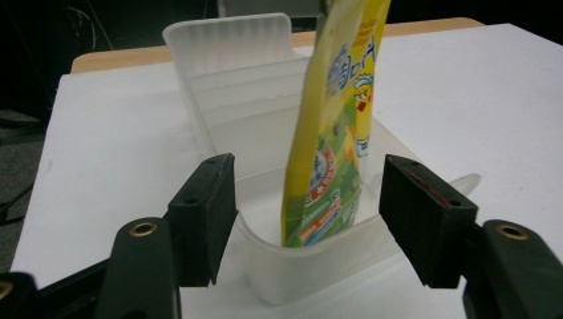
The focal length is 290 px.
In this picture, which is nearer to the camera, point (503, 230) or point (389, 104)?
point (503, 230)

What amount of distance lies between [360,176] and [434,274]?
4.76 inches

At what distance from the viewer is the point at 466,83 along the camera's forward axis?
15.67 inches

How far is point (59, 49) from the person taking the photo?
1248 mm

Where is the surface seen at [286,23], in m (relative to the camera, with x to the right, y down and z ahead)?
(0.004, -0.138, 0.290)

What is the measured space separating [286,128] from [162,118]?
133mm

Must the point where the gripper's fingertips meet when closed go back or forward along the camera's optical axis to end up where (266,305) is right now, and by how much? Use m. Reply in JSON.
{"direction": "forward", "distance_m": 0.066}

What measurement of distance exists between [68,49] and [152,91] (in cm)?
130.1

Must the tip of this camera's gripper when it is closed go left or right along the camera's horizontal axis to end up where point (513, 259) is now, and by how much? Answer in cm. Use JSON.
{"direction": "right", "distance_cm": 3.5}

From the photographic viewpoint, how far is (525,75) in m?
0.427

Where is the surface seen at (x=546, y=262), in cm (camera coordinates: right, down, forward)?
(5.0, 2.0, 5.5)

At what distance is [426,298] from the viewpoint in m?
0.188

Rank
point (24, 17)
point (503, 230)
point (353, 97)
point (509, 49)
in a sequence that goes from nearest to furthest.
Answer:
point (503, 230), point (353, 97), point (509, 49), point (24, 17)

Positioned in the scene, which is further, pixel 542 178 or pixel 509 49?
pixel 509 49

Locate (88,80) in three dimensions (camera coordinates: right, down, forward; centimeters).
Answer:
(-23.3, -9.6, 34.5)

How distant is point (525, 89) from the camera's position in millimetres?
395

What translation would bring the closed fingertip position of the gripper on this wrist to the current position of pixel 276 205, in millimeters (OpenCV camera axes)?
(-14, 30, 122)

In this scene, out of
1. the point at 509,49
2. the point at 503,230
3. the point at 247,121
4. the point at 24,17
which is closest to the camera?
the point at 503,230

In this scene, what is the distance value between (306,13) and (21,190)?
1543 millimetres

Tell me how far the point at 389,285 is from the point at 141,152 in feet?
0.770

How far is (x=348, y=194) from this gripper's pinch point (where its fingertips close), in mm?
77

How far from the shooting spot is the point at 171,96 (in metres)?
0.333

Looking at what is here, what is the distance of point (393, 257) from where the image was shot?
0.676ft

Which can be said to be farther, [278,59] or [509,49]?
[509,49]

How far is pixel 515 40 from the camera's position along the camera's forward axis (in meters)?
0.520

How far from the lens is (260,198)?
0.239 meters

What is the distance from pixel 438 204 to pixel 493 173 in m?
0.266
